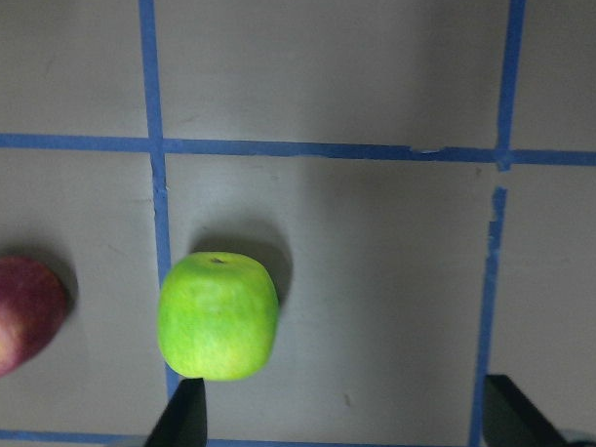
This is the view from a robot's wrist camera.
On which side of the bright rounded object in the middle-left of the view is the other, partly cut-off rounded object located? The partly cut-off object is located to the left of the bright rounded object.
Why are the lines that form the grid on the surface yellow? The lines that form the grid are not yellow; they are blue.
What distance separates pixel 0,154 from the camera? 10.9 in.
depth of the green apple seen at 218,317 10.3 in.
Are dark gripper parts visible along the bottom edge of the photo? Yes, they are visible.
